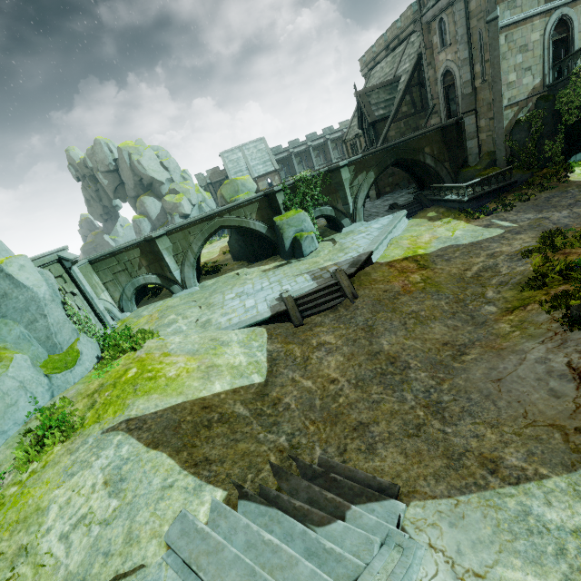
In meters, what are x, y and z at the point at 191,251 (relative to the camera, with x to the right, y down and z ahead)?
(-7.48, -2.97, 21.86)

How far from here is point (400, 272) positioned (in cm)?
1539

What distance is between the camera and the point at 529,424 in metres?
6.53

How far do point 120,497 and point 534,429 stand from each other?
379 inches

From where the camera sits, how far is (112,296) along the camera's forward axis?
22078mm

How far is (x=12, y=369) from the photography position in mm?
10320

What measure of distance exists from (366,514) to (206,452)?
4.36m

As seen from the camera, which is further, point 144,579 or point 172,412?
point 172,412

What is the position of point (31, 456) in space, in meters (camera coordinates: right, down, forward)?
(-7.58, 4.85, 8.50)

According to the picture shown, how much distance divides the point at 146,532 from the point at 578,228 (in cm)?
2062

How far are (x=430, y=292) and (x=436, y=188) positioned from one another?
1362cm

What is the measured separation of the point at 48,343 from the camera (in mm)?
12086

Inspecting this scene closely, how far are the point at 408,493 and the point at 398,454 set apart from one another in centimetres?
100

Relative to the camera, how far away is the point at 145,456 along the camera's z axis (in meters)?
7.68

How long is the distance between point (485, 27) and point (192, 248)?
24.9 m

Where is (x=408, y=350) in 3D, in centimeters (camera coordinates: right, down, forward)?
(416, 214, 1028)

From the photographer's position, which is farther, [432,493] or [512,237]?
[512,237]

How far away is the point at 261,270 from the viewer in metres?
21.3

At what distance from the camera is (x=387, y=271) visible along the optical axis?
1594cm

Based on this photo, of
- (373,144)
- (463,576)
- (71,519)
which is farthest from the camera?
(373,144)

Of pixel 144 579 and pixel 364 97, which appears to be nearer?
pixel 144 579

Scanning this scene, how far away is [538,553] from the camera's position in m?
4.61

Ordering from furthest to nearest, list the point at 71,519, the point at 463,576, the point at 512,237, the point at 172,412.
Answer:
the point at 512,237 → the point at 172,412 → the point at 71,519 → the point at 463,576
